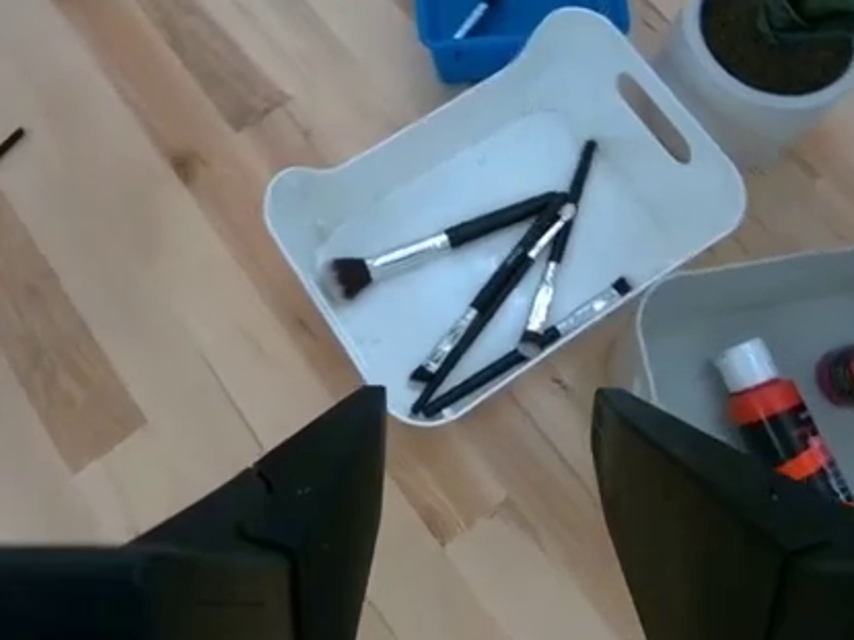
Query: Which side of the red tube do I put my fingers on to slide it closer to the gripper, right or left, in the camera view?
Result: right
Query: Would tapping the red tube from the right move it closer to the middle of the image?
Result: yes
